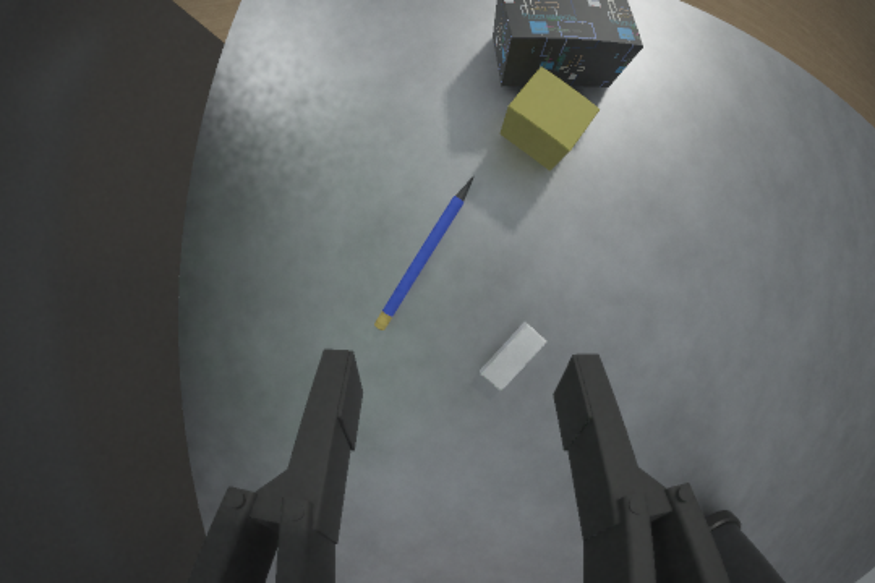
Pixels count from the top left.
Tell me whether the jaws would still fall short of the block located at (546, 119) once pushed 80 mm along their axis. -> Yes
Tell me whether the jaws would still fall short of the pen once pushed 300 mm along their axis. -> No
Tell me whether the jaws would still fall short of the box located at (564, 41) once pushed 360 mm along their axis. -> No
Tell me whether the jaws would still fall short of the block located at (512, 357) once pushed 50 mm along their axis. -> Yes
